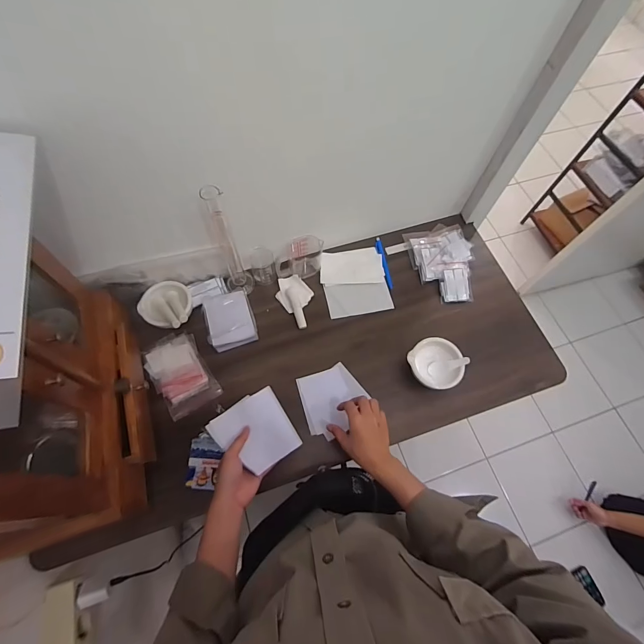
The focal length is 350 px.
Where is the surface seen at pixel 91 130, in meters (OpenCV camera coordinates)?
(-0.339, -0.281, 0.509)

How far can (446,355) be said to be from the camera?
2.287 feet

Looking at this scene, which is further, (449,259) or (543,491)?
(543,491)

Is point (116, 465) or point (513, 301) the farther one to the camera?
point (513, 301)

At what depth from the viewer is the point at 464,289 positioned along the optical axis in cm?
77.0

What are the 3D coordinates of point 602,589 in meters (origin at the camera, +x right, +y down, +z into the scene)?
(0.978, 0.933, 1.207)

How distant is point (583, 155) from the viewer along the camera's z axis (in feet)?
4.72

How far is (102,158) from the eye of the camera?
53.6cm

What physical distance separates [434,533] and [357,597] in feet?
0.61

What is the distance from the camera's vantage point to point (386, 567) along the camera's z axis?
1.117ft

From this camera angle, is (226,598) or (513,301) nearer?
(226,598)

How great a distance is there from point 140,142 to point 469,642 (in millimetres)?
728

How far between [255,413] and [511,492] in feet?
4.29

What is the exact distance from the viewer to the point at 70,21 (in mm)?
433

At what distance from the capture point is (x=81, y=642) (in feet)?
1.85

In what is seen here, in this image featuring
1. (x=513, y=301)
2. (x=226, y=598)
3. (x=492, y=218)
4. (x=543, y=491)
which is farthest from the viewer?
(x=492, y=218)

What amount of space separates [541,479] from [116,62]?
178.3 cm

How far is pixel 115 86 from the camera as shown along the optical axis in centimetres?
50.9

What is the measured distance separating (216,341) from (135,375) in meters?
0.15

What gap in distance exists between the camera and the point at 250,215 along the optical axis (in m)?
0.72

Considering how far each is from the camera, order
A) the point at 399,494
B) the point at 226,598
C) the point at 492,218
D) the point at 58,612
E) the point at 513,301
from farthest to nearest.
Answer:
the point at 492,218 → the point at 513,301 → the point at 58,612 → the point at 399,494 → the point at 226,598

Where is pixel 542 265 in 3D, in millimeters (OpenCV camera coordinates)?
(1091, -281, 1713)

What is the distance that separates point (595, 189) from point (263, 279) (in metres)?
1.53
